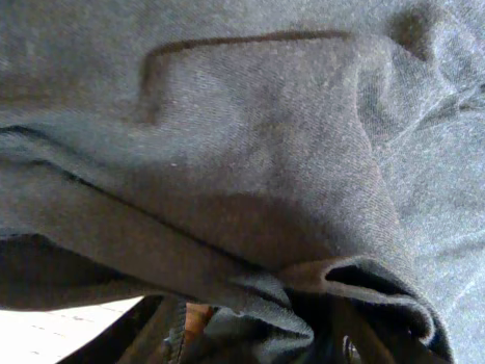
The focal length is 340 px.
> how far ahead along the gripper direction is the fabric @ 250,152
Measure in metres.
0.022 m
